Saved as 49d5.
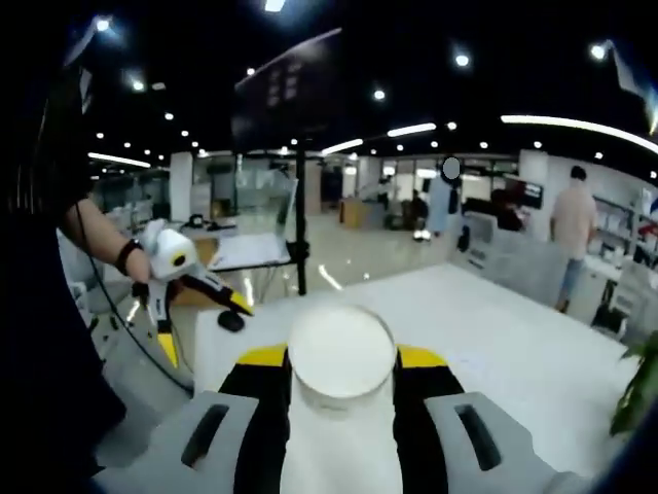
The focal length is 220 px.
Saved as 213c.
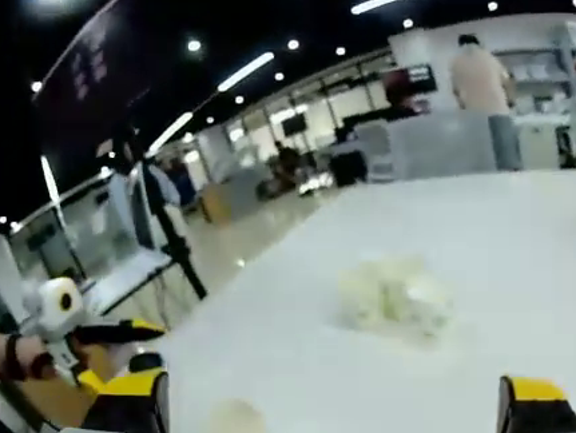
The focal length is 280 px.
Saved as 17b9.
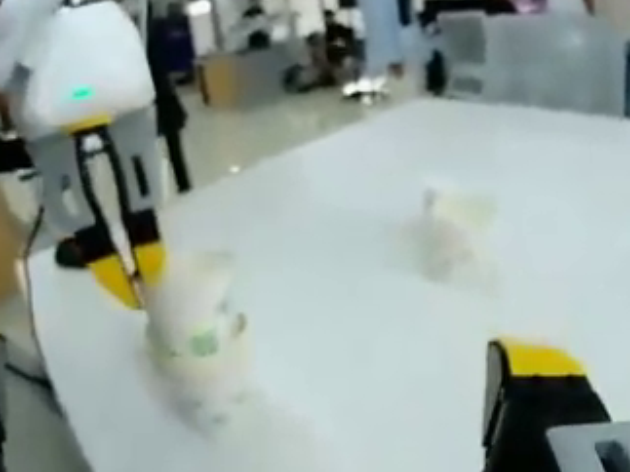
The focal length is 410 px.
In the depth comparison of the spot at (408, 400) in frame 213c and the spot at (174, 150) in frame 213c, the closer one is the spot at (408, 400) in frame 213c.
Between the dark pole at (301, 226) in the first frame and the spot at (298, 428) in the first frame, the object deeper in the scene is the dark pole at (301, 226) in the first frame.
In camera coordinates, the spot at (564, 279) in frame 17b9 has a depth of 402 mm.
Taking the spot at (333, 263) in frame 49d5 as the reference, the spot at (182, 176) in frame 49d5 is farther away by 974 mm.
